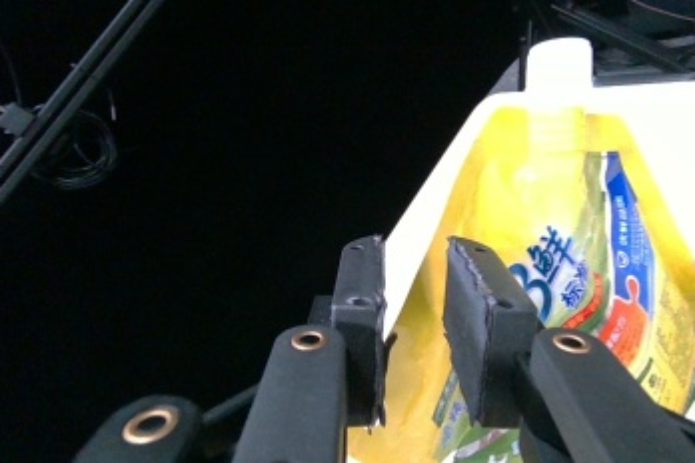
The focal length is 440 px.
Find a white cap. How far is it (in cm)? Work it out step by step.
Pixel: (560, 54)
Edge pixels: (528, 65), (592, 65)
Apparent span = 592 − 528 = 64 px
Actual span ≈ 2.1 cm
Depth = focal length × actual span / apparent span = 440 × 2.1 / 64 = 14.4 cm
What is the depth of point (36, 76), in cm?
73.5
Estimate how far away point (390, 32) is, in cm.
107.7
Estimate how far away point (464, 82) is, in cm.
126.2
